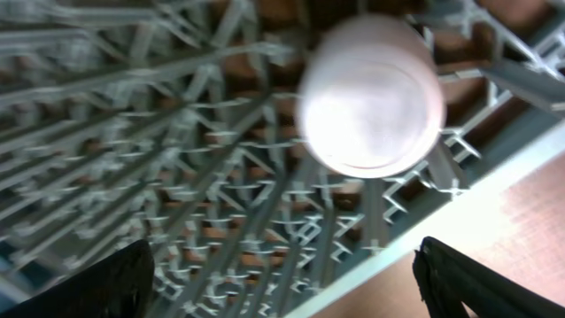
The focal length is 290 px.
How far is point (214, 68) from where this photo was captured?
0.218 metres

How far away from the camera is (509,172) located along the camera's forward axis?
0.591 ft

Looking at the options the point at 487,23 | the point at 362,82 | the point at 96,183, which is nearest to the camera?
the point at 362,82

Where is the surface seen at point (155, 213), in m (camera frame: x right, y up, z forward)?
(-0.137, -0.059, 0.308)

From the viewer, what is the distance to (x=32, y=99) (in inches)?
11.51

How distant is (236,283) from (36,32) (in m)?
0.314

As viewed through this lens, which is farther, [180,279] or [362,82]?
[180,279]

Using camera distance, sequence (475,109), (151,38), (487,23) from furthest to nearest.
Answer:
(151,38) > (475,109) > (487,23)

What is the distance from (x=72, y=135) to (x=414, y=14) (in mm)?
264

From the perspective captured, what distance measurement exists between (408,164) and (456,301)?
0.056 m

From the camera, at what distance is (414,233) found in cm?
21.9

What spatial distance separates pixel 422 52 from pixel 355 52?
33 mm

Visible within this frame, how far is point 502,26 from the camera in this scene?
6.54 inches

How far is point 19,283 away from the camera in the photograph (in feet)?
1.010

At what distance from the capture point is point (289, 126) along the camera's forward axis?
0.233 m

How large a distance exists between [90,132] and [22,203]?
0.710 feet

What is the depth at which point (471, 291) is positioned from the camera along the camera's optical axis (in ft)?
0.213

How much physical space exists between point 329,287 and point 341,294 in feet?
0.038

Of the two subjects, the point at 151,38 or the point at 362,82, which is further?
the point at 151,38

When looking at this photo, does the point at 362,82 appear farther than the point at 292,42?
No

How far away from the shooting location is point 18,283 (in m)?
0.306

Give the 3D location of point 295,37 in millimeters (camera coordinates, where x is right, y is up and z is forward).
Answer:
(8, 81, 191)

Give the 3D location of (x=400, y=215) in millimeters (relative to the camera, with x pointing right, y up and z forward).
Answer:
(96, -46, 234)
